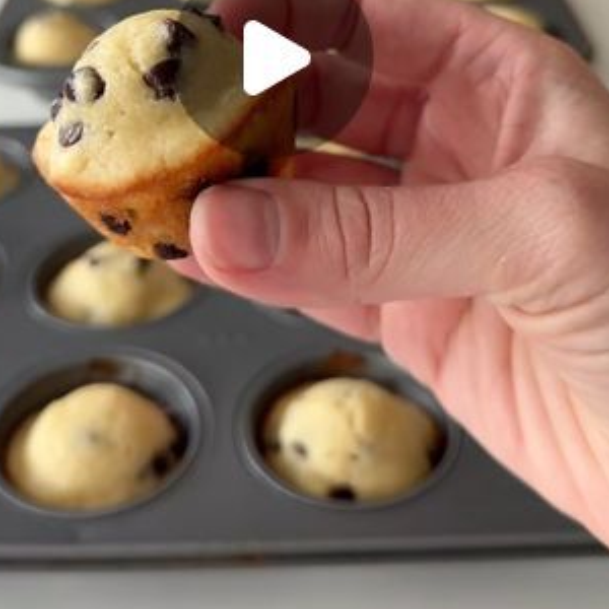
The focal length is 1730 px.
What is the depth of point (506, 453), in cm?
49.2
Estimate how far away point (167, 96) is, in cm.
39.3
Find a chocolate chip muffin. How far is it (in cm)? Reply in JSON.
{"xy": [159, 128], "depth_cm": 39.5}
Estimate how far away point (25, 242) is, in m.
0.59
